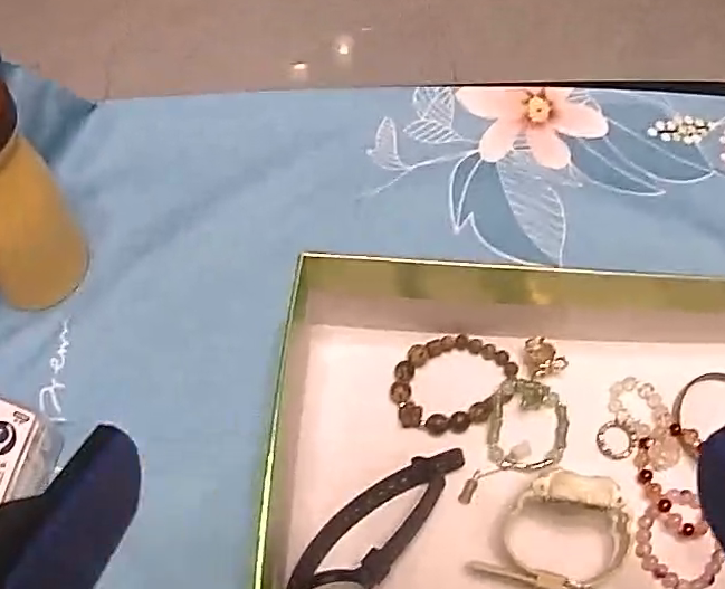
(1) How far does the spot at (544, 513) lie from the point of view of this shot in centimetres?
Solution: 33.3 centimeters
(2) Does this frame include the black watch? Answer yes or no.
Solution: yes
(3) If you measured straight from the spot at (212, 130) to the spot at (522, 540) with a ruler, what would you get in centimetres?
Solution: 33.1 centimeters
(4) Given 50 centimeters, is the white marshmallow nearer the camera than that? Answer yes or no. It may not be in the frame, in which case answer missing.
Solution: missing
